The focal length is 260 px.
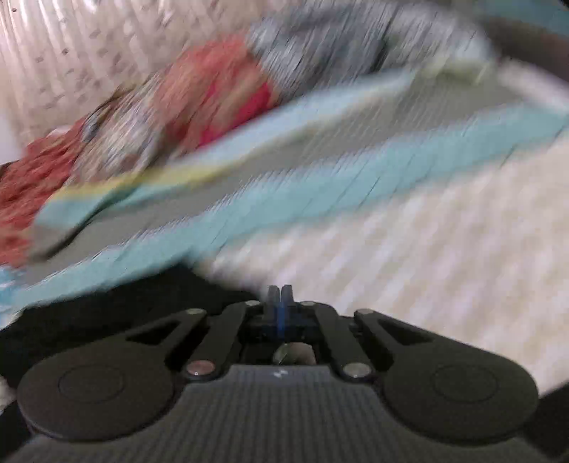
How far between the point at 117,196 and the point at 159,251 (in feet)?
0.878

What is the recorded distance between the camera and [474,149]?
224 millimetres

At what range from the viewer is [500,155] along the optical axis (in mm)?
202

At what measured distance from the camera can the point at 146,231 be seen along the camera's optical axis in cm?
38.3

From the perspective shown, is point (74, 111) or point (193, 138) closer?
point (193, 138)

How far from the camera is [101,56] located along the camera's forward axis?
2.637 feet

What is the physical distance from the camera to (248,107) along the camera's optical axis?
47.4 cm

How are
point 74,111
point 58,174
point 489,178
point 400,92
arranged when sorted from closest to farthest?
point 489,178 → point 400,92 → point 58,174 → point 74,111

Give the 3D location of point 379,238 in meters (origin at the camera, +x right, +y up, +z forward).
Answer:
(0.083, -0.007, 0.208)

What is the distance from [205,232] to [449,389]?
0.991 feet

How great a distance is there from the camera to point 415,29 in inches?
15.12

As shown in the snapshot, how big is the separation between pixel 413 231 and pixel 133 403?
213 millimetres

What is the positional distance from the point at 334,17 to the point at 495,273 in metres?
0.576

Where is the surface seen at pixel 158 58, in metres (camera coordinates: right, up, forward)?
(-0.517, 0.736, 0.887)

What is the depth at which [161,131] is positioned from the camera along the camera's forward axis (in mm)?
477

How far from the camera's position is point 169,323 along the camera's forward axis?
7.9 centimetres

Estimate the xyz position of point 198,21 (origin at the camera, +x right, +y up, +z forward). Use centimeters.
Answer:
(-33.3, 85.8, 81.4)

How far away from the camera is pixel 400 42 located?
0.408 metres

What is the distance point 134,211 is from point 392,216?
0.432m

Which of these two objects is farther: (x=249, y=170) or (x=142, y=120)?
(x=142, y=120)

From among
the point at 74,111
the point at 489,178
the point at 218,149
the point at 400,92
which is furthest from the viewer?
the point at 74,111

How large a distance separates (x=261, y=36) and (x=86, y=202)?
1.808 feet

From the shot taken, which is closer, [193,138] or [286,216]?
[286,216]
